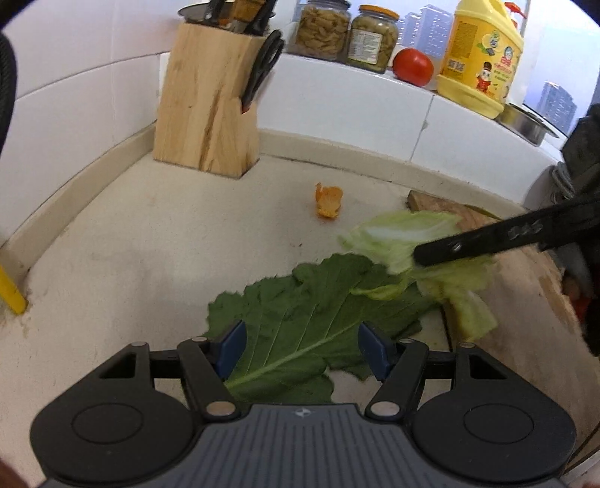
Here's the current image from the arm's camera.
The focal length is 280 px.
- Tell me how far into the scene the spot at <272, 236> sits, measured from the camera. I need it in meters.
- 0.291 m.
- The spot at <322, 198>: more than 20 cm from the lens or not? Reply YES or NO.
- YES.
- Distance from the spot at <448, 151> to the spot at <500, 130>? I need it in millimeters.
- 112 mm.
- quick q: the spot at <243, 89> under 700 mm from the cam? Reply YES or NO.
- YES.
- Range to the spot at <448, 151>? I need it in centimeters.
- 40.2 cm.
